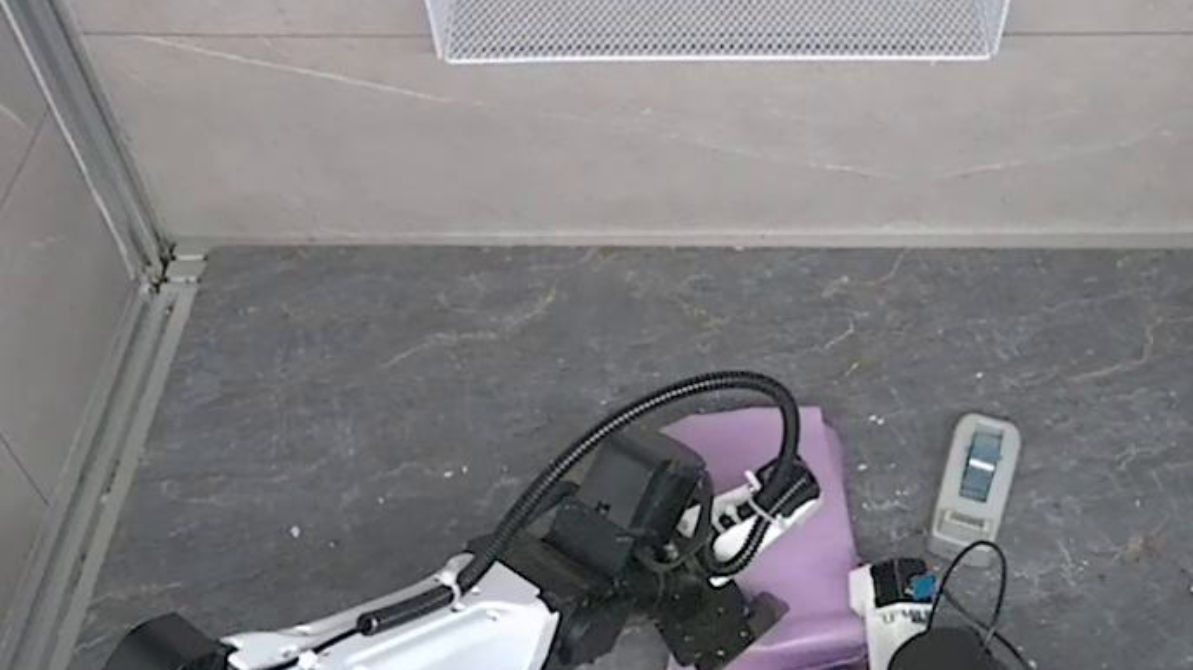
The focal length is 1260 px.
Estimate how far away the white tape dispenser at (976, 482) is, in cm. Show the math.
Physical span ≈ 11.7 cm
Edges: (961, 550), (991, 413)
Span in pixels = √((991 − 961)² + (550 − 413)²) = 140 px
Depth = focal length × physical span / span in pixels = 1260 × 11.7 / 140 = 105.3 cm
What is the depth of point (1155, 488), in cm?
105.9
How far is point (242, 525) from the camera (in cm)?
103.5
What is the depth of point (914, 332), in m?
1.17
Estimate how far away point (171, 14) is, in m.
1.07
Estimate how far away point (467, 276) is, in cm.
121.1
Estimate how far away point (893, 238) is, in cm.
124.7
